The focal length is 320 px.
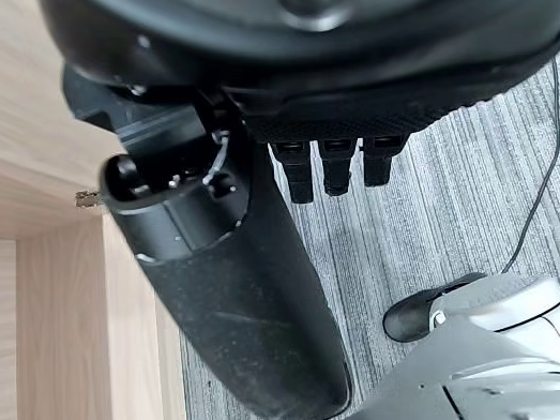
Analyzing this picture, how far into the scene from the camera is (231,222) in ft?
0.21

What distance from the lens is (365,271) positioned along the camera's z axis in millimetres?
562

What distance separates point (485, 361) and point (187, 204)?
16.6 cm

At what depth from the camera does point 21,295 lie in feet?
2.03

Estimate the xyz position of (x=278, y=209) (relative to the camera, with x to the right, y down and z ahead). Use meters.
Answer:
(0.000, 0.000, 0.075)

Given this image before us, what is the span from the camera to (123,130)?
62mm

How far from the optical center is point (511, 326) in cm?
22.3

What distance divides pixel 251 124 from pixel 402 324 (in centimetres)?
53.3

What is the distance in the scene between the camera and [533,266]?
0.49 metres

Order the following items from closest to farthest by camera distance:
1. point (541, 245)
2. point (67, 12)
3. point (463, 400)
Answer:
point (67, 12) → point (463, 400) → point (541, 245)

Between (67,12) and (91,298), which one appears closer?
(67,12)

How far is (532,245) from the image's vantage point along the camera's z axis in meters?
0.50

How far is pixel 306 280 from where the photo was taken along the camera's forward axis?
79 mm

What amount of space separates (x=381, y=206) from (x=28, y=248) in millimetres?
668

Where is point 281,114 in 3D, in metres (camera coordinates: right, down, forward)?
(0.000, -0.018, 0.063)

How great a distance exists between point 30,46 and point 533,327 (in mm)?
447

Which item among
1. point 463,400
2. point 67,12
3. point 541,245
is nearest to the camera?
point 67,12

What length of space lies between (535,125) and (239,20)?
2.176 ft

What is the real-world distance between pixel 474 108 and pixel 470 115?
0.01 metres

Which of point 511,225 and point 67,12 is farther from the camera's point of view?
point 511,225

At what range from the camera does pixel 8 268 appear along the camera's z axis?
2.060 ft

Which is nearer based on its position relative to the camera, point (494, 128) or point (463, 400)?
point (463, 400)

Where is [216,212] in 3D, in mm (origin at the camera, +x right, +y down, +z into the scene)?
(-12, 1, 61)
